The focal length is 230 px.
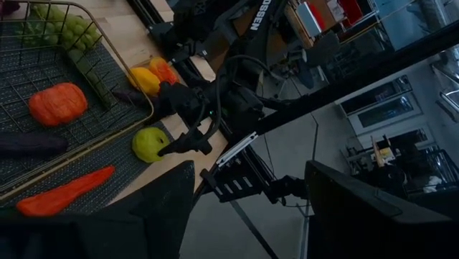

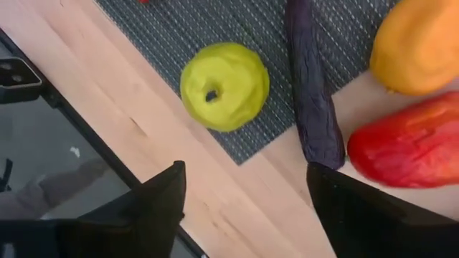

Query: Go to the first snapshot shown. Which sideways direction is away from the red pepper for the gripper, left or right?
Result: right
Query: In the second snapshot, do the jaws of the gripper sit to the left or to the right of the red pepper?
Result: left
